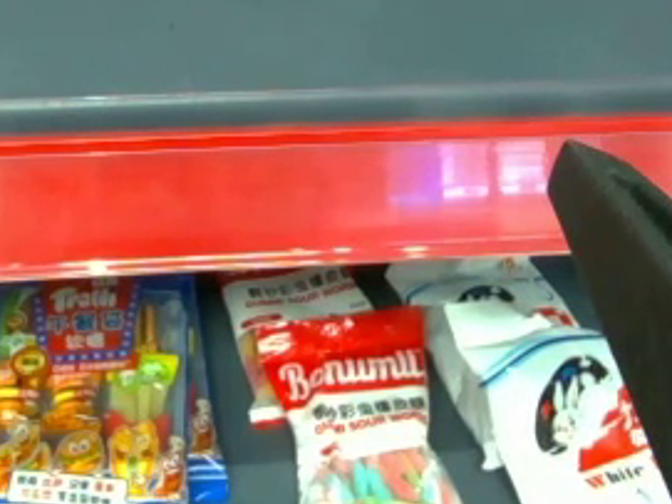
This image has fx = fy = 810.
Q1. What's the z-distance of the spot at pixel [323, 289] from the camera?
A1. Approx. 61.0 cm.

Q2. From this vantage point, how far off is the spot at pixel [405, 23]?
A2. Approx. 23.8 cm.

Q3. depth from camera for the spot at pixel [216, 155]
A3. Approx. 19.6 cm.

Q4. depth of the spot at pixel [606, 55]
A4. Approx. 23.8 cm.

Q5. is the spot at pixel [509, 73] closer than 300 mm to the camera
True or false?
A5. True.

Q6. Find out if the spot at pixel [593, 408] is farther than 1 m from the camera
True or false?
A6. False.

